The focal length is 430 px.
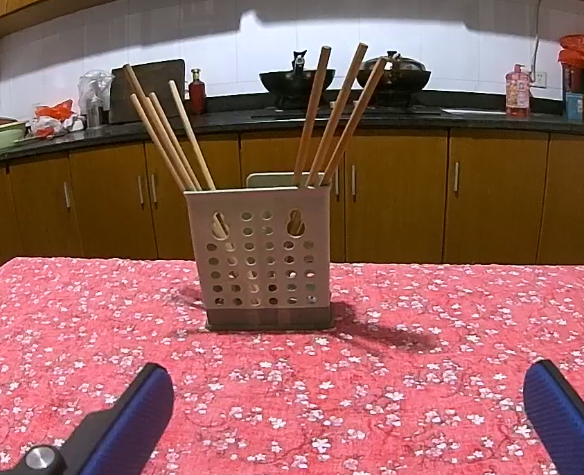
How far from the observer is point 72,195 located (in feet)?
5.341

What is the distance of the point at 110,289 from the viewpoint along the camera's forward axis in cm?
51.6

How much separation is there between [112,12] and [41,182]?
0.996 m

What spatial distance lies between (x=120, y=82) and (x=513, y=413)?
7.235 ft

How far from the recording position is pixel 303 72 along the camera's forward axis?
5.082ft

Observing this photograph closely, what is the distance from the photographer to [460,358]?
1.126 ft

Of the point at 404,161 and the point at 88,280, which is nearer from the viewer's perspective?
the point at 88,280

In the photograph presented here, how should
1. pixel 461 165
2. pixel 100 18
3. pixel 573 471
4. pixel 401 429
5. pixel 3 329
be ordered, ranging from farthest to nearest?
pixel 100 18 → pixel 461 165 → pixel 3 329 → pixel 401 429 → pixel 573 471

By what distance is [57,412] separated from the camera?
11.65 inches

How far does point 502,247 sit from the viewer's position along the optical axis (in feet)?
5.041

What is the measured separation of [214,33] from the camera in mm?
1916

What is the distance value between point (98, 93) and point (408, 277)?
79.17 inches

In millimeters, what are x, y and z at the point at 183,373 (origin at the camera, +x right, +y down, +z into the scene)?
(-98, 117, 352)

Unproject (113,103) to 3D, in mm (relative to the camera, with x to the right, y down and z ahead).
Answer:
(-934, -683, 1992)

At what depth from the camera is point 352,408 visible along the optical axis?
29.8cm

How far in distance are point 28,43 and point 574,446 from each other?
2812 millimetres

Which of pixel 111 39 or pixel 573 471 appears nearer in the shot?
pixel 573 471

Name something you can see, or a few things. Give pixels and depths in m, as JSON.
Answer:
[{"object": "beige perforated utensil holder", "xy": [267, 258], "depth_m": 0.392}, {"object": "red floral cloth", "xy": [490, 352], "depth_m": 0.347}]
